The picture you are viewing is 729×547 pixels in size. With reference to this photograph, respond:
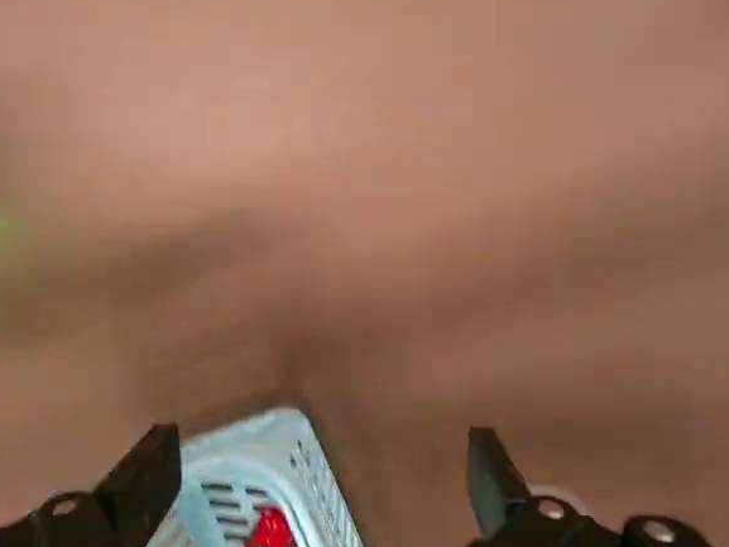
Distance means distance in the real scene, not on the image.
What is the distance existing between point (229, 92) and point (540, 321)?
1.260 feet

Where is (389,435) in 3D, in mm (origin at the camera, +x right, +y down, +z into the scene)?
(26, 169, 513)

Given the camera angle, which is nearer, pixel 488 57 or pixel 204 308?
pixel 488 57

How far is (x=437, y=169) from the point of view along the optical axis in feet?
1.570

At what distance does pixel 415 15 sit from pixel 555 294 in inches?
11.83

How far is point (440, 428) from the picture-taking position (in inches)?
19.98

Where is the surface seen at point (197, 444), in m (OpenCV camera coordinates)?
(-0.176, 0.181, 0.512)

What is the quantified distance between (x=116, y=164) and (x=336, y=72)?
0.247 m

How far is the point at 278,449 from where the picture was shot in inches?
17.47

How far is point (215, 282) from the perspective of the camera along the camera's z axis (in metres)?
0.510

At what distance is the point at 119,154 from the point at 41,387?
0.278m

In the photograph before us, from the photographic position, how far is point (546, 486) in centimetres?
50.4

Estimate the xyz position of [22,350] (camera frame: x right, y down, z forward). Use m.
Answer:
(-0.384, 0.087, 0.537)

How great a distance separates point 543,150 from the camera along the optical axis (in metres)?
0.469

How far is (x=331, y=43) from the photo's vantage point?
474 mm

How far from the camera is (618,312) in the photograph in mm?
480

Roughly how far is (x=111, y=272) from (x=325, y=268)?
0.761ft

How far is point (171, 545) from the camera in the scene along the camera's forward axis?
0.519 metres

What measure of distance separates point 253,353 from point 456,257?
23.3cm

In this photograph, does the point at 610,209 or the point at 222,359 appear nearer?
the point at 610,209

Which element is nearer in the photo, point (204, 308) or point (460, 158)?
point (460, 158)
